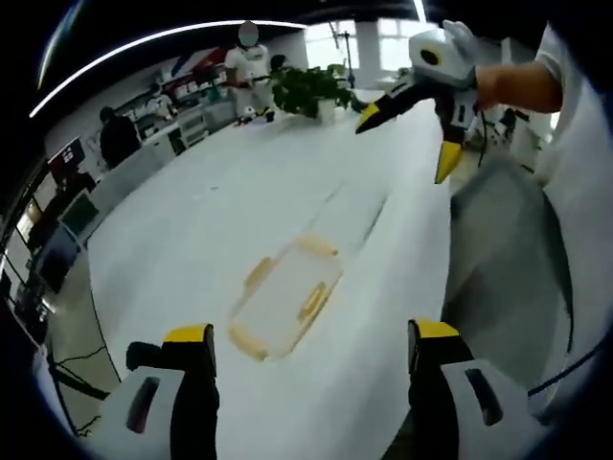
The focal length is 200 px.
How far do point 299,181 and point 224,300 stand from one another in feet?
1.059

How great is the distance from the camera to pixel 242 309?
276 millimetres

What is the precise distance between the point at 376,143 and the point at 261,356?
0.663 metres

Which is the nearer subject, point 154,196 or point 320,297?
point 320,297

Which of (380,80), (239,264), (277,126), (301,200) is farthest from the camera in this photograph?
(380,80)

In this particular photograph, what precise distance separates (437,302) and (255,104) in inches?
60.41

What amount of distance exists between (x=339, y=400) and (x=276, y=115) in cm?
120.8

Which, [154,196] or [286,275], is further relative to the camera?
[154,196]

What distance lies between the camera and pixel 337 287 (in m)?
0.286

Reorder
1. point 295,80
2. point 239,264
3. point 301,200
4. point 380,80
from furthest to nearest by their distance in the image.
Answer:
point 380,80 > point 295,80 > point 301,200 > point 239,264

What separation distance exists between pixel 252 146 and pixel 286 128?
7.61 inches

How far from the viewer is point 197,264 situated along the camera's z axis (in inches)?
13.56

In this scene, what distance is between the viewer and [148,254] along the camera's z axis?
380mm

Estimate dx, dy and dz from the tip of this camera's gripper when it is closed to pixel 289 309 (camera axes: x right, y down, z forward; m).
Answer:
(-0.028, 0.060, 0.146)

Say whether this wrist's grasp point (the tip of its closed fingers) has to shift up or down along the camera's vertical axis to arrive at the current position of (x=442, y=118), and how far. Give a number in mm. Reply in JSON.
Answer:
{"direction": "up", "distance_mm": 179}

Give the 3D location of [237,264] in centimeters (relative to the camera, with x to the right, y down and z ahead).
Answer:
(-13.0, 5.8, 33.7)

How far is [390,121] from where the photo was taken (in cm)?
78.1

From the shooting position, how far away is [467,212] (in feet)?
1.136

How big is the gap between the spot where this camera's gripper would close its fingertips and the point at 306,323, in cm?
14.4

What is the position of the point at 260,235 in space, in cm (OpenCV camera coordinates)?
(-9.8, 0.9, 37.7)

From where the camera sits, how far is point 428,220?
0.350 metres

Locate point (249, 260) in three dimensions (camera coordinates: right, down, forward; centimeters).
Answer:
(-10.8, 5.1, 33.9)

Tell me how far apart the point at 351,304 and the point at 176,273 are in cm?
33.1

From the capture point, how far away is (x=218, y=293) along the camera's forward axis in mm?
297

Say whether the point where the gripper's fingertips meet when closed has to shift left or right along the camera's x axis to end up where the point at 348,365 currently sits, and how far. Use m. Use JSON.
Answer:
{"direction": "right", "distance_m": 0.047}

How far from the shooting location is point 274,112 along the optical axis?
0.962 metres

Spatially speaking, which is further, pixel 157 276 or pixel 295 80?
pixel 295 80
